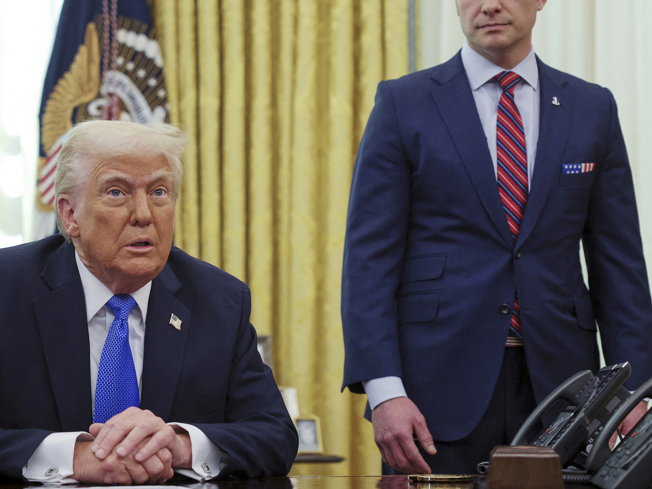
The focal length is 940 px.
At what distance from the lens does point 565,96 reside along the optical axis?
212 cm

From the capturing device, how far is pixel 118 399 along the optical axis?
1594 mm

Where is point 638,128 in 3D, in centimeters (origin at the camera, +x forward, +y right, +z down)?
(387, 127, -47)

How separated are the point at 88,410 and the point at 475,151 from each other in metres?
0.97

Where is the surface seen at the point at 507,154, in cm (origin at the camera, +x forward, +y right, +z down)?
(204, 39, -19)

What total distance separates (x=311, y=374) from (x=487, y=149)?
1741 millimetres

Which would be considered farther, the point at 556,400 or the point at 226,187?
the point at 226,187

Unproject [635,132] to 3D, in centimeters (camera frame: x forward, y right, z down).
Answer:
(387, 126, -46)

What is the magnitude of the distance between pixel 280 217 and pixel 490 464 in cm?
259

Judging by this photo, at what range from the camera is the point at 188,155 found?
141 inches

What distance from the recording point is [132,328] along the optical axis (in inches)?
66.7

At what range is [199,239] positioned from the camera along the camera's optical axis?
361 centimetres

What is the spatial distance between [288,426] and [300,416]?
5.38 ft

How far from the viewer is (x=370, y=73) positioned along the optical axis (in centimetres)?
365

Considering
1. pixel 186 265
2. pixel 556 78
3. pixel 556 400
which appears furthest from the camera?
pixel 556 78

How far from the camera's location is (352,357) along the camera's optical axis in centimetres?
198

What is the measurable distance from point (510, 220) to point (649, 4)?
7.66ft

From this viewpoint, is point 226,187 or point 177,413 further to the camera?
point 226,187

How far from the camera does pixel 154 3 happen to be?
3.63 meters

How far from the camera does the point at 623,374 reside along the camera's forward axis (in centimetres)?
124

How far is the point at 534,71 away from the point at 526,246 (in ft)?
1.40

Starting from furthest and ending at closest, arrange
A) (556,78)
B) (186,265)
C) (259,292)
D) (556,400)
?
(259,292) > (556,78) > (186,265) > (556,400)
